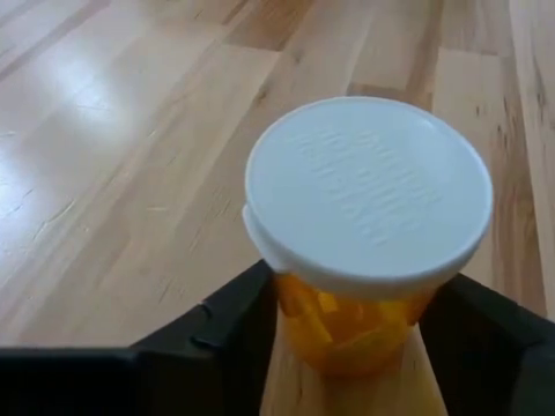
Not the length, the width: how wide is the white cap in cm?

4.3 cm

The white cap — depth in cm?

6.4 cm

